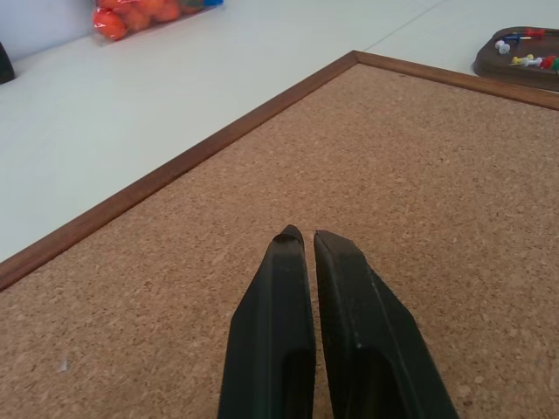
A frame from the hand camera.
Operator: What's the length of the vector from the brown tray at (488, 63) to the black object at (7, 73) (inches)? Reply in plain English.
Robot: I get 19.8 in.
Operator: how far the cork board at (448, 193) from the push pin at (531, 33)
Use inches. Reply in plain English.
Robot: That's roughly 8.9 in.
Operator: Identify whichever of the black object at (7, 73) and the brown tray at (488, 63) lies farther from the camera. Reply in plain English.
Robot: The black object, it's more distant.
